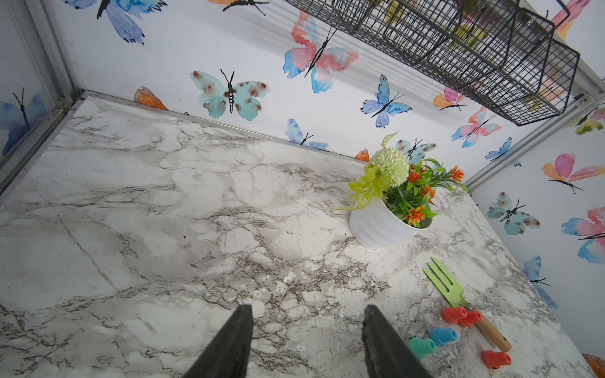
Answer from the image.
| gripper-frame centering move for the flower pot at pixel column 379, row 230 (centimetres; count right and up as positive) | +13.0, -13.7 |
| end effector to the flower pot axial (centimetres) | 24.4 |
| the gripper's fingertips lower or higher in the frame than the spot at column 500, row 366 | higher |
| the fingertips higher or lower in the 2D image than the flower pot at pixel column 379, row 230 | lower |
